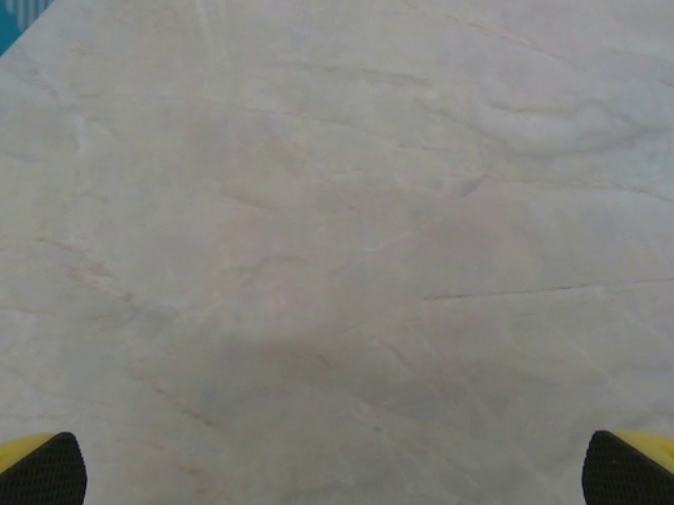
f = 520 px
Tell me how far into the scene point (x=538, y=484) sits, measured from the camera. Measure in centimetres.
I'd say 14.2 centimetres.
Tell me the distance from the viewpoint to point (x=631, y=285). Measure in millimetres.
Its depth is about 173 millimetres.
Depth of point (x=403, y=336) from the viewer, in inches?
6.7 inches.
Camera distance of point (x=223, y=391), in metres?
That's 0.164 metres.
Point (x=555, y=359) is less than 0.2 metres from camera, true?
yep
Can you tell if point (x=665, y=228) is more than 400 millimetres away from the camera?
nope
